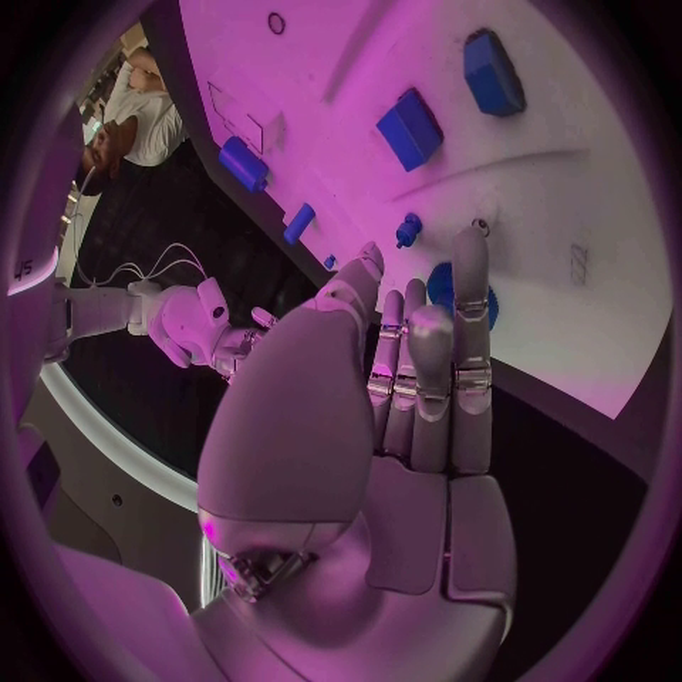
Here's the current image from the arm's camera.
the spot at x=300, y=202 distance to camera: 194 millimeters.
the spot at x=407, y=220 distance to camera: 119 millimeters.
the spot at x=326, y=138 distance to camera: 106 millimeters.
the spot at x=330, y=183 distance to camera: 148 millimeters.
the spot at x=323, y=247 distance to camera: 259 millimeters.
the spot at x=309, y=168 distance to camera: 146 millimeters.
